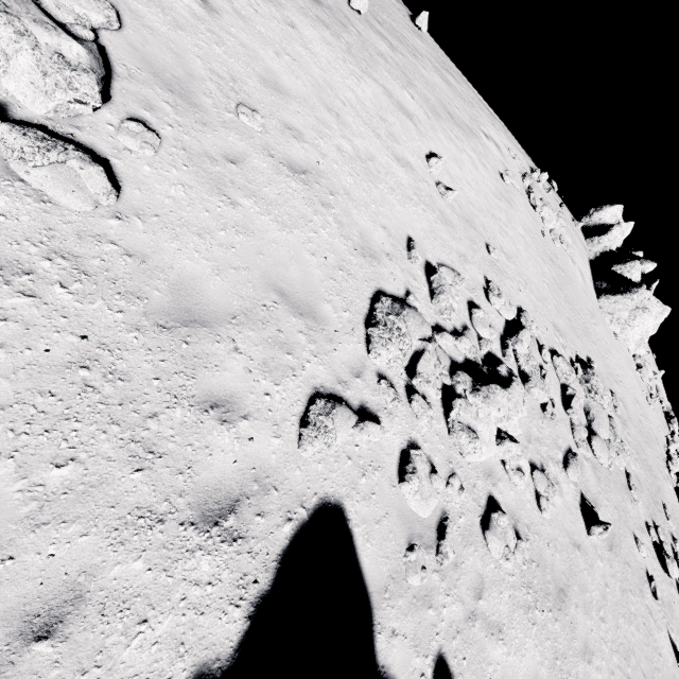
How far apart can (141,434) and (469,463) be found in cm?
586

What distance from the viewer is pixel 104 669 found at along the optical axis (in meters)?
2.66

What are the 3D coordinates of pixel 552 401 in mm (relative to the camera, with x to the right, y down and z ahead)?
(6422, 1874, 10250)

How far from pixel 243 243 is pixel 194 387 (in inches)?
94.5

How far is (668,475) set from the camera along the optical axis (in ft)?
62.0

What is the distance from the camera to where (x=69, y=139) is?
4.10m

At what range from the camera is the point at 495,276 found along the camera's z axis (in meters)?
11.2

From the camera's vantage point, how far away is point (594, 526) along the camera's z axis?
352 inches

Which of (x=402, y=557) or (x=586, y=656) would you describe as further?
(x=586, y=656)

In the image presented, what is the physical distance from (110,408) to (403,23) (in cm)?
1964

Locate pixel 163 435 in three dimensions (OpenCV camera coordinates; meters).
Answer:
(-1.82, 0.99, 3.52)

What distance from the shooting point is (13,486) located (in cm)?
270

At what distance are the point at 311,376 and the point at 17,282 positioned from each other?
3376 millimetres

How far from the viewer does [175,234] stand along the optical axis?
14.8 ft

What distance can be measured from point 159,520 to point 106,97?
5458 mm

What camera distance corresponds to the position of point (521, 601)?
20.6ft

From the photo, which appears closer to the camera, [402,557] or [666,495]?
[402,557]

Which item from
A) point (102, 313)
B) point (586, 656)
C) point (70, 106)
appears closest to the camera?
point (102, 313)

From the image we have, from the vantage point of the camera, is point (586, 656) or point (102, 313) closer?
point (102, 313)

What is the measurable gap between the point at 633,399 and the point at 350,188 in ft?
66.2

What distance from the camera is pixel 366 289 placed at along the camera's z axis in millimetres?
6699

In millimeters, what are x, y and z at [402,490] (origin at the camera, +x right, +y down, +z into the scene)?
(984, 2357, 5293)

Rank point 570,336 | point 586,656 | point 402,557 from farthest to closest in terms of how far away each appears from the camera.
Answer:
1. point 570,336
2. point 586,656
3. point 402,557
